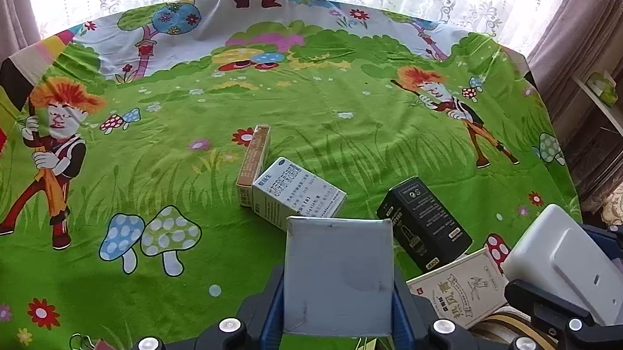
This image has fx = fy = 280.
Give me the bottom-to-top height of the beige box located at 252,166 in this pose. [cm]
3.1
